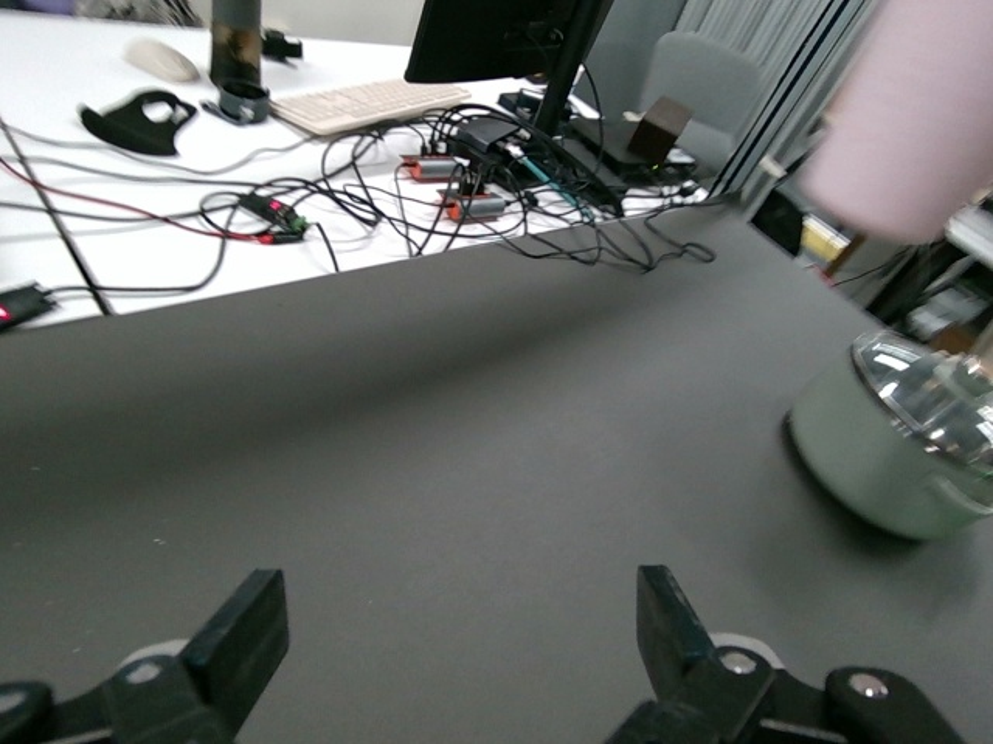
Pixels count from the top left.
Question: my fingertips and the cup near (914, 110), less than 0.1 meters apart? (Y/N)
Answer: N

